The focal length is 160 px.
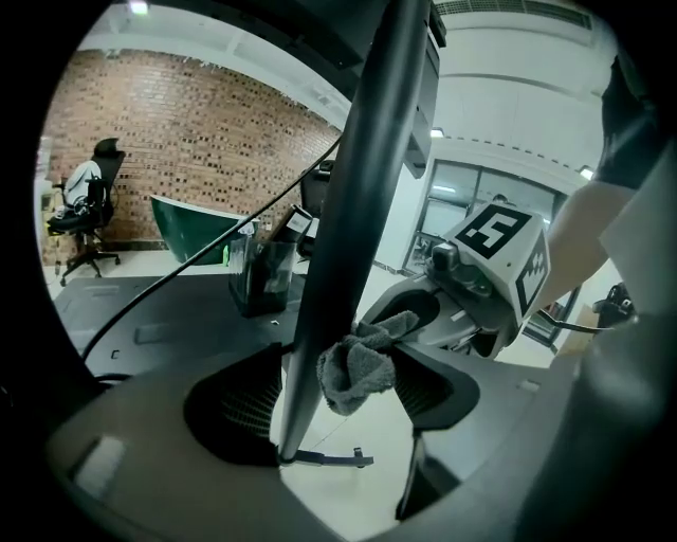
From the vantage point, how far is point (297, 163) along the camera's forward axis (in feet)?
7.583

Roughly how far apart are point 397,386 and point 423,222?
3713 millimetres

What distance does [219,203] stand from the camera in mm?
1759

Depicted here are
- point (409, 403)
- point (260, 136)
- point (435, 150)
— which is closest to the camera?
point (409, 403)

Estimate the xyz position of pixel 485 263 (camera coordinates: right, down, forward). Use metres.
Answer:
(0.118, -0.003, 0.102)

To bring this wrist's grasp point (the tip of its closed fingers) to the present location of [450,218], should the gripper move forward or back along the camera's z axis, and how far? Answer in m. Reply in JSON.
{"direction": "forward", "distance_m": 2.683}

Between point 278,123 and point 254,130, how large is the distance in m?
0.396

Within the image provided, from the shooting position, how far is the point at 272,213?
240.6 centimetres

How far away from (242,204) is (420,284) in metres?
2.509

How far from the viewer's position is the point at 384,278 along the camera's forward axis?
2.896 m

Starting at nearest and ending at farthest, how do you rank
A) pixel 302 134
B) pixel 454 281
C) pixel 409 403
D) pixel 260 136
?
pixel 409 403
pixel 454 281
pixel 260 136
pixel 302 134

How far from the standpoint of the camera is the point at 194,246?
1.312 m

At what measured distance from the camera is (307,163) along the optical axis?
243.0 centimetres

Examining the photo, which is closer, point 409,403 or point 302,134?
point 409,403

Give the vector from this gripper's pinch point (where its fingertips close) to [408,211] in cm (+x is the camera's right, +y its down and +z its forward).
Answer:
(150.0, -123.4, 303.9)

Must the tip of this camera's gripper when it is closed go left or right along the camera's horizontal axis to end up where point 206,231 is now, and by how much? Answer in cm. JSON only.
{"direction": "left", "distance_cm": 135.9}

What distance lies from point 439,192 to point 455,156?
0.840m

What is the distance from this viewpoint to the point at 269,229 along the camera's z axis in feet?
8.133

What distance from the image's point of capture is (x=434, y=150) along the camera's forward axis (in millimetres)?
2638

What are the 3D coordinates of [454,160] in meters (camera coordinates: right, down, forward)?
(2.411, -2.204, 2.520)

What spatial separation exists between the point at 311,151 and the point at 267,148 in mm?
801

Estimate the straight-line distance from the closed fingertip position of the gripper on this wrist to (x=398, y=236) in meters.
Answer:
3.545

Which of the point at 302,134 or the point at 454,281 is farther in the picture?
the point at 302,134

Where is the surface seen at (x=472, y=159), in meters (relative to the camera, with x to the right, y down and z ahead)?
(2.631, -2.104, 2.224)

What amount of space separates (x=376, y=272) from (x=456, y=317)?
10.289 feet

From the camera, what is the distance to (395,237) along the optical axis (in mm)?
3372

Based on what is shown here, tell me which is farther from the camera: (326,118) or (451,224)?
(451,224)
